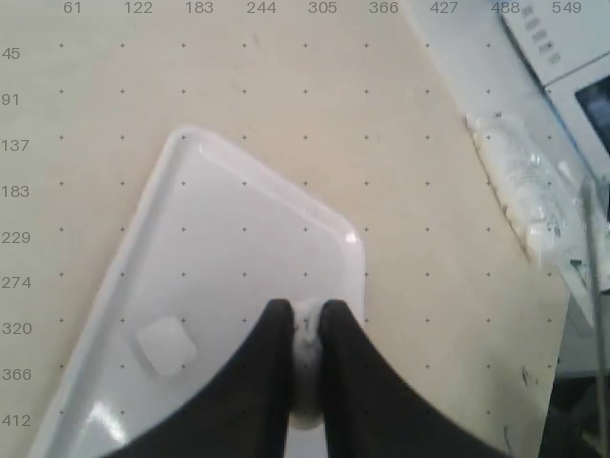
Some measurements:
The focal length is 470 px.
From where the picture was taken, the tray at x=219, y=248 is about 0.305 m away.
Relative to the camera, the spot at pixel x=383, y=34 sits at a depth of 0.699 m.
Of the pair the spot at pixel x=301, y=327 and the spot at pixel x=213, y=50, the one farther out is the spot at pixel x=213, y=50.
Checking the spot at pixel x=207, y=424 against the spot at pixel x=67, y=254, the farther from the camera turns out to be the spot at pixel x=67, y=254.
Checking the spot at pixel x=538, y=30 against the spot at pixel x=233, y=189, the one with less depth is the spot at pixel x=233, y=189.
